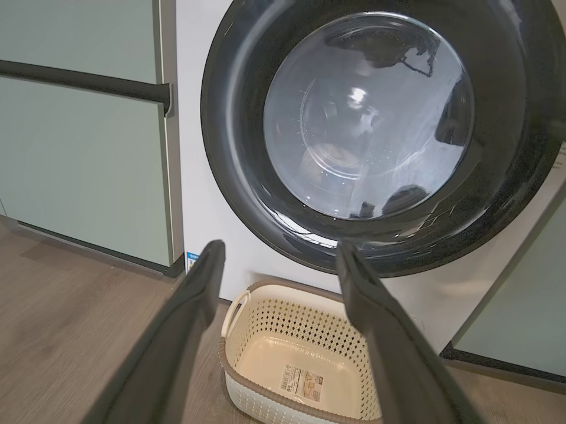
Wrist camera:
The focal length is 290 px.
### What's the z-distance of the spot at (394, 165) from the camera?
444 millimetres

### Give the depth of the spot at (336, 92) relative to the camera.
424 millimetres

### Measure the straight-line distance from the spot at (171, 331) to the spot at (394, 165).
436 millimetres

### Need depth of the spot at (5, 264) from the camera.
776 millimetres

